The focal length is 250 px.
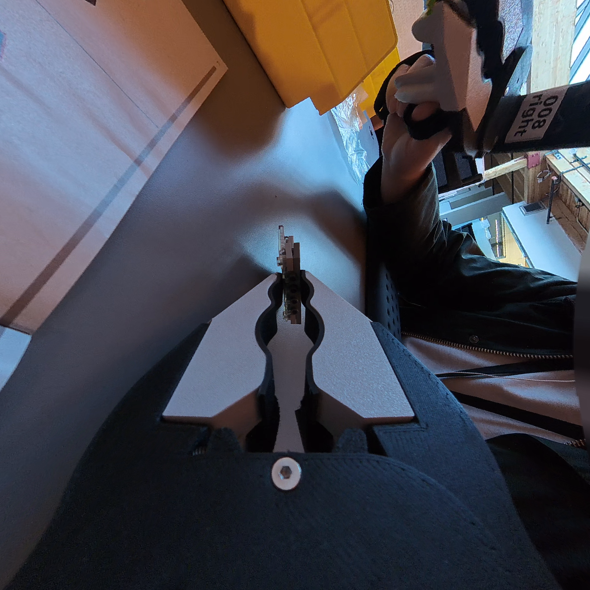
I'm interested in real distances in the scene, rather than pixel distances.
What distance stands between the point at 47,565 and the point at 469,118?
0.283 metres

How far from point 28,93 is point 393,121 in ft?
0.970

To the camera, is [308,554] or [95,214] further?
[95,214]

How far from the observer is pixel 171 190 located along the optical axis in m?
0.117

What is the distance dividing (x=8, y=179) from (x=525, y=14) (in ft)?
0.995

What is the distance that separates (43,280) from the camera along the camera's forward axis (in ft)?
0.231

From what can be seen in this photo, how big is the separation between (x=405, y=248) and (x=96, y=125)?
16.30 inches

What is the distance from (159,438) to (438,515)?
0.195 ft

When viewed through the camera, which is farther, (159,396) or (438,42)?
(438,42)

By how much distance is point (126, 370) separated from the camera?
0.086 m

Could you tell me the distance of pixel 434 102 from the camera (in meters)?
0.194

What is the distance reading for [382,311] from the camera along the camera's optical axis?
1.029ft

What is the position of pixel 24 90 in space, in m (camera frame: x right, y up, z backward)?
(-0.083, 0.063, -0.078)

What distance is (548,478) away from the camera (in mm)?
245

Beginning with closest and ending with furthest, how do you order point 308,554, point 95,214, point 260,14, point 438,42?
point 308,554, point 95,214, point 438,42, point 260,14

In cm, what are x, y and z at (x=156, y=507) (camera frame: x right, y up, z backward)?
(-2.5, -3.8, -4.6)

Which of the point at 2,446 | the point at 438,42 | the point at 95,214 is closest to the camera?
the point at 2,446

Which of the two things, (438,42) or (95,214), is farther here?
(438,42)

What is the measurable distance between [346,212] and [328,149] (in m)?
0.086

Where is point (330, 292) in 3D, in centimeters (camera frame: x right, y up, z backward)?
(1.6, 0.1, -11.3)

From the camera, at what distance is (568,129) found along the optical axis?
0.202 meters

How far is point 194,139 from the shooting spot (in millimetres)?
136

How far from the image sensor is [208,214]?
0.134 meters
